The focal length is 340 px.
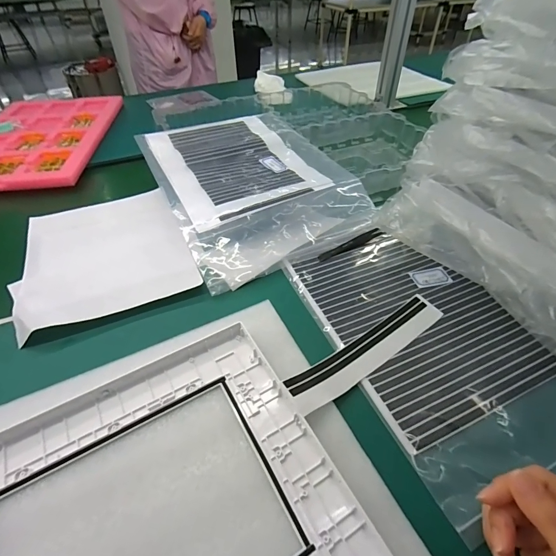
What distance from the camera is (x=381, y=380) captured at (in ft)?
1.17

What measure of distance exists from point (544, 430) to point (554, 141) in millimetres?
265

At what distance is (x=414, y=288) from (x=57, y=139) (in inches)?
31.63

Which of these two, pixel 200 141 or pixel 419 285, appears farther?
pixel 200 141

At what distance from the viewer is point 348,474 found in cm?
28.7

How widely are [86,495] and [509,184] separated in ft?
1.56

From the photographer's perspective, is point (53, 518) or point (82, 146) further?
point (82, 146)

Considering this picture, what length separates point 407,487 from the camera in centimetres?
28.7

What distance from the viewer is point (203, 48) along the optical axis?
1.56 metres

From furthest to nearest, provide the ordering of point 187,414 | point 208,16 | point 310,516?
point 208,16 → point 187,414 → point 310,516

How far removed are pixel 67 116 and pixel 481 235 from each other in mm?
970

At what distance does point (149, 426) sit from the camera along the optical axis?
0.32 metres

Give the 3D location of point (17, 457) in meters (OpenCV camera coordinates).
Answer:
(-0.227, 0.157, 0.296)

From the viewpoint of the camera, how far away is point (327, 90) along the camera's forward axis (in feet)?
2.96

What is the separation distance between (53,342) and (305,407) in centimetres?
30.1

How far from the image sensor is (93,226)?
54.4 centimetres

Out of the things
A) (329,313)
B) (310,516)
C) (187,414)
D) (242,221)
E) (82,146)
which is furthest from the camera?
(82,146)

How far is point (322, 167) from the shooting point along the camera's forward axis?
57.8 cm

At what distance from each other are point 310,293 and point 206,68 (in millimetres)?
1617

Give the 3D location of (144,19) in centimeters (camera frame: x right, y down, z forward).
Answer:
(-52.8, -102.0, 133.8)

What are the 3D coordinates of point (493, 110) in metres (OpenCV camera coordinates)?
(0.198, -0.154, 0.313)

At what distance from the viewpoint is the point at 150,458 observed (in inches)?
11.78

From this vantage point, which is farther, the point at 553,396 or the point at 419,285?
the point at 419,285
